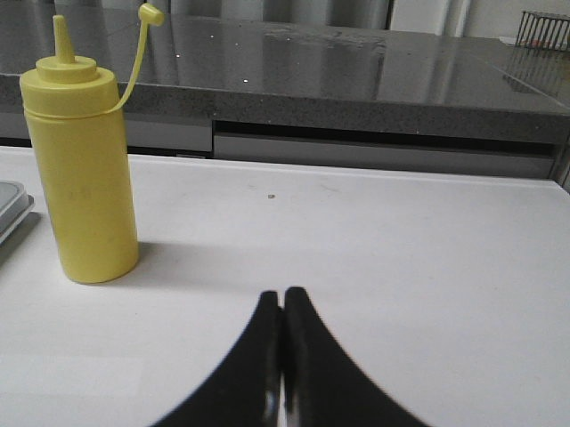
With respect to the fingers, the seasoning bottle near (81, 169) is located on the left.
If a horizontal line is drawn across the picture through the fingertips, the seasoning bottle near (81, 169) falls above it.
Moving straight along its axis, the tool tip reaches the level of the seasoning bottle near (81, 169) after 7.9 in.
